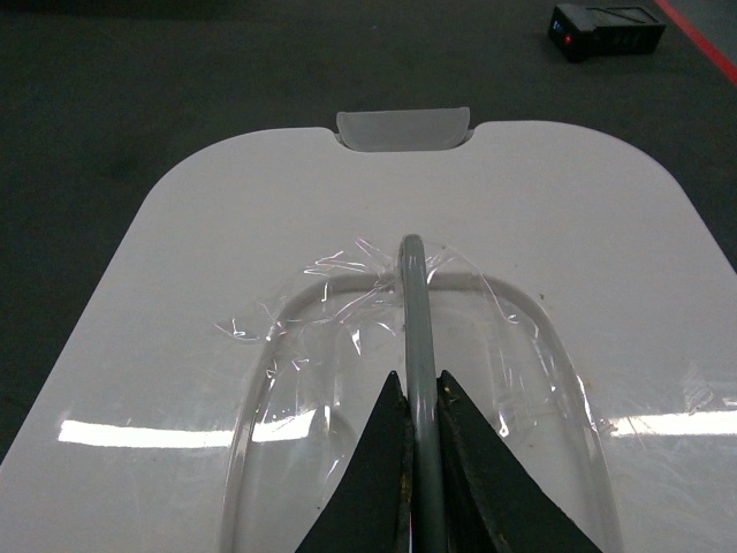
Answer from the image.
**Question:** Which one is closer up, pixel (714, 320) or the thin grey handle @ (413, 302)?
(a) the thin grey handle @ (413, 302)
(b) pixel (714, 320)
**Answer:** (a) the thin grey handle @ (413, 302)

**Question:** Does pixel (670, 516) lie farther from the camera than pixel (78, 366)?
(a) Yes
(b) No
**Answer:** (b) No

**Question:** closer to camera: pixel (329, 237) or pixel (111, 431)?
(a) pixel (111, 431)
(b) pixel (329, 237)
**Answer:** (a) pixel (111, 431)

**Question:** Could you tell me how far apart the thin grey handle @ (413, 302) and pixel (329, 237) really are?
(a) 0.067 m
(b) 0.037 m
**Answer:** (a) 0.067 m

**Question:** How far off is pixel (175, 411) from whoever took this picture?
(a) 0.049 m
(b) 0.081 m
(c) 0.133 m
**Answer:** (c) 0.133 m

**Question:** Tell me how far into the scene pixel (166, 520) sits, measured from the camera.
(a) 0.258 m
(b) 0.172 m
(c) 0.115 m
**Answer:** (c) 0.115 m

**Question:** how far is it pixel (78, 366) to pixel (111, 431)
(a) 0.050 m
(b) 0.013 m
(c) 0.026 m
**Answer:** (c) 0.026 m

